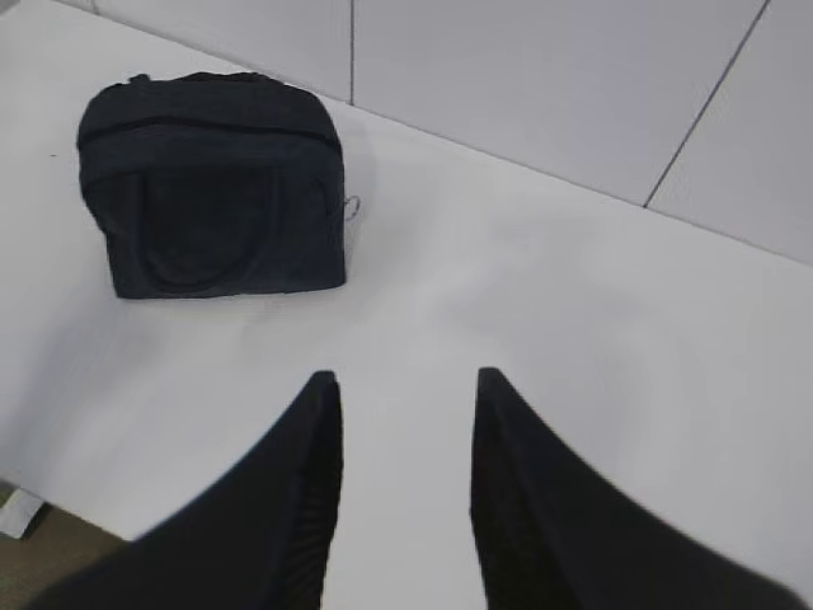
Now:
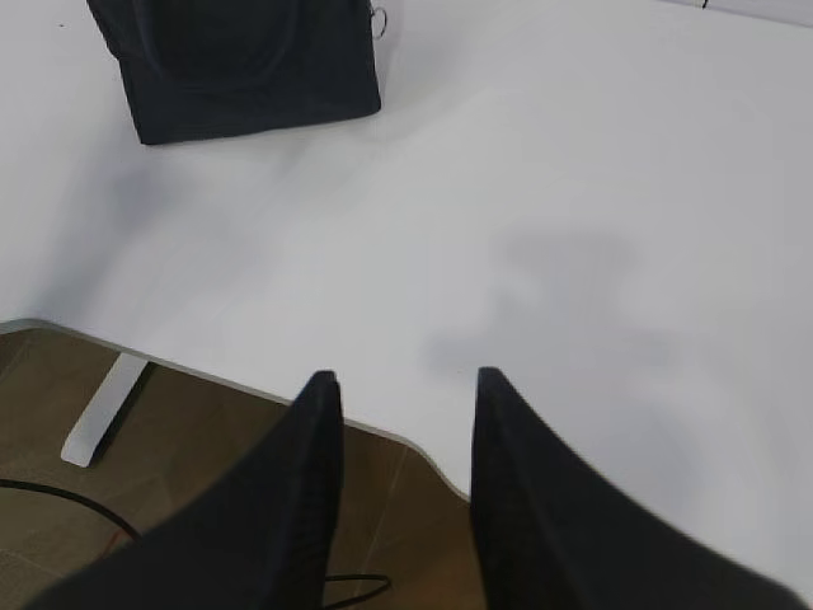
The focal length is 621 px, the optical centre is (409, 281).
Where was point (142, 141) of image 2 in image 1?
[119, 296]
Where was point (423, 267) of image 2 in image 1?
[367, 456]
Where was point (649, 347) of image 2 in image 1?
hidden
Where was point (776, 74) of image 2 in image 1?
[702, 286]
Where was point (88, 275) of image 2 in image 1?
[49, 435]
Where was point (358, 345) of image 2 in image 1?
hidden
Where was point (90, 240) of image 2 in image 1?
[56, 397]
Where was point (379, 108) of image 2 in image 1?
[344, 281]
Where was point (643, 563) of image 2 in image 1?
on the gripper
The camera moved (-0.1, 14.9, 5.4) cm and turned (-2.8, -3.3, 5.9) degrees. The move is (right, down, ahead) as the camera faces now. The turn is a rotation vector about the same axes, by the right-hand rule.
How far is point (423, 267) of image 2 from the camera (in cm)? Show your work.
Match in image 1: (367, 456)
Lens distortion: small
Without the rotation = (367, 456) rotated by (2.8, 3.3, -5.9) degrees = (419, 425)
Shift in y = 425 − 267 = 158 px
Pixels from centre = 425 − 281 = 144 px
Depth = (focal length × move down − pixels from centre × move ahead) / shift = (621 × 14.9 − 144 × 5.4) / 158 = (9252.9 − 777.6) / 158 = 8475.3 / 158 = 53.6 cm
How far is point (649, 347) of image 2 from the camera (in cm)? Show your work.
Match in image 1: hidden, so can't triangulate
Depth by eye ≈ 48.7 cm
